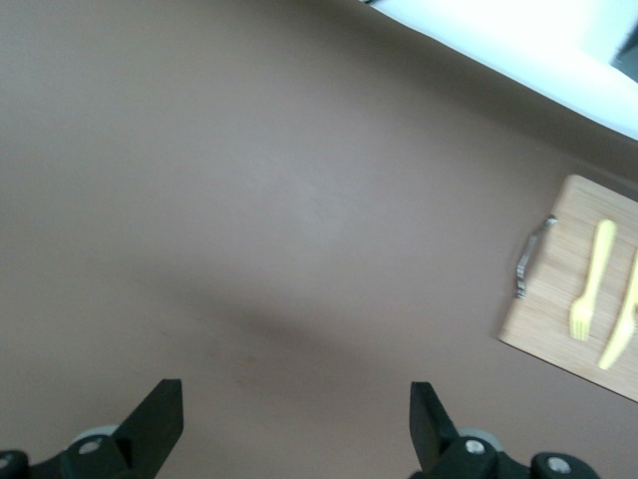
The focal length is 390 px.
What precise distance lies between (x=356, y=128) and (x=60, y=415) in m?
0.518

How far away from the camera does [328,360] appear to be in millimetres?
496

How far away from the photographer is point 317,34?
1.589 feet

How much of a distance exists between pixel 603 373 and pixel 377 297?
322 millimetres

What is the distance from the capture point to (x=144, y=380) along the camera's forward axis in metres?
0.484

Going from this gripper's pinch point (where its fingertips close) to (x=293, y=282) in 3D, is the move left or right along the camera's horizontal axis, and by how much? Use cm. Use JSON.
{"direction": "left", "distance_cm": 2.6}

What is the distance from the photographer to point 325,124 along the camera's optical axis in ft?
1.600

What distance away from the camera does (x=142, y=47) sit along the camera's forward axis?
1.553 feet

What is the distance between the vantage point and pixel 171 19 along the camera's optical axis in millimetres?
474

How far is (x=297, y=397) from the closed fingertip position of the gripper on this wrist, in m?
0.358

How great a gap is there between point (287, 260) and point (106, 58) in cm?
33.5

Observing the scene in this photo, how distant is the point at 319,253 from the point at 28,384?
39.7 cm

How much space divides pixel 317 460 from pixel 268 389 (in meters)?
0.114

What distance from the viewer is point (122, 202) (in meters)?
0.476

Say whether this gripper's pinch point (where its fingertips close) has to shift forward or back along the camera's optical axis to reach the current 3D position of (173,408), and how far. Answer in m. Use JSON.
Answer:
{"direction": "back", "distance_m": 0.021}

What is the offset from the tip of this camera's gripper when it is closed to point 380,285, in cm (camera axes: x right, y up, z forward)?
(8.5, 0.8, 33.3)

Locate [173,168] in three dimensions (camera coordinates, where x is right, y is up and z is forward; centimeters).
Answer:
(-18.4, 9.4, 47.9)

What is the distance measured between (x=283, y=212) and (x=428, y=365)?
0.273 m

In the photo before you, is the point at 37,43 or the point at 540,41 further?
the point at 540,41

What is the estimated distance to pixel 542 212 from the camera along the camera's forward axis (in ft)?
1.659

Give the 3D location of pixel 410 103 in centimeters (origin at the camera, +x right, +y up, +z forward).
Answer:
(11.3, 18.0, 49.3)

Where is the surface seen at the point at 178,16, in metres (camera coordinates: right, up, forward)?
(-0.178, 0.282, 0.475)

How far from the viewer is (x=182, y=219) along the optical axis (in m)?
0.481
